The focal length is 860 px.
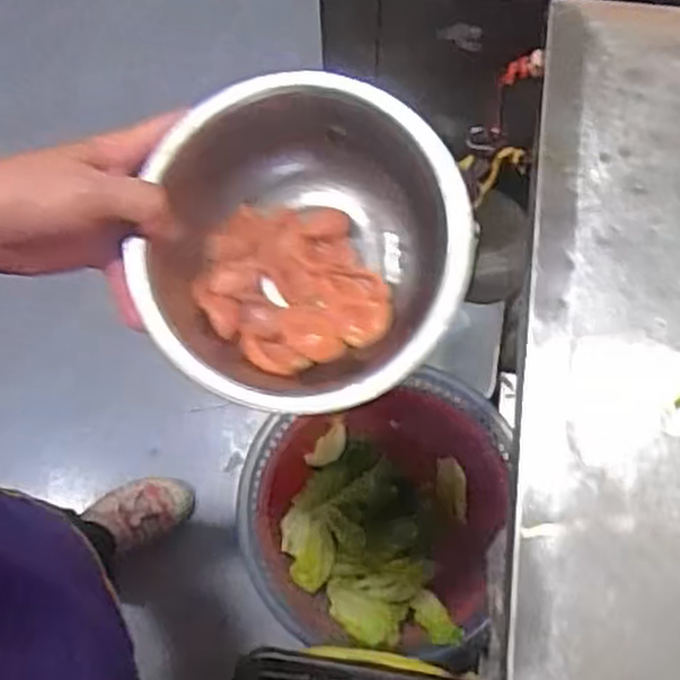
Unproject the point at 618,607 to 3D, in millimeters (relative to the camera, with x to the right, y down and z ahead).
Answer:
(158, 152, 495)

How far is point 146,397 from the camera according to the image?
4.364 ft

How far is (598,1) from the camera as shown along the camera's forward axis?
0.58m

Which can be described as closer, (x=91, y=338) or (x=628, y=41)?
(x=628, y=41)

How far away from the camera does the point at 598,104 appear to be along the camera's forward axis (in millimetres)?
556

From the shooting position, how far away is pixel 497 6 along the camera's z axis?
2.109ft

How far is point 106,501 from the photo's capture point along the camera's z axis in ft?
4.18

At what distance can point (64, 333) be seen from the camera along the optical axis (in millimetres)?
1319

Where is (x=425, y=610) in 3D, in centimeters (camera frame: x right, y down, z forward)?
(9.6, 30.3, 97.7)

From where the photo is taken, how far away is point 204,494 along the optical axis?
1296 millimetres

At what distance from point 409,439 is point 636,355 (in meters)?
0.57

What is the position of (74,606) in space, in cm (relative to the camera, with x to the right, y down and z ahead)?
(-21.0, 21.0, 68.9)

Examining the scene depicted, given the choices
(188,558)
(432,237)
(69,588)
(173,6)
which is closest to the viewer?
(432,237)

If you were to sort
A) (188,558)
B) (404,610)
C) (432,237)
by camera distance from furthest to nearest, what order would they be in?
(188,558) > (404,610) > (432,237)

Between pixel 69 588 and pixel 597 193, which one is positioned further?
pixel 69 588

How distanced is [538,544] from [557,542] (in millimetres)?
11

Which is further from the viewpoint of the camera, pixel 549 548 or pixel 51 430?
pixel 51 430

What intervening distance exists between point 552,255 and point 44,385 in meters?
1.00

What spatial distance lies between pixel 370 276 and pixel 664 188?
0.21m

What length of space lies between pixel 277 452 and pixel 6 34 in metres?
1.12

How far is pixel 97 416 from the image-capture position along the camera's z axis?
134.4cm

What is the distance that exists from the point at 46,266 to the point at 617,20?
0.41 meters

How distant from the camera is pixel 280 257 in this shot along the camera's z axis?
0.47m
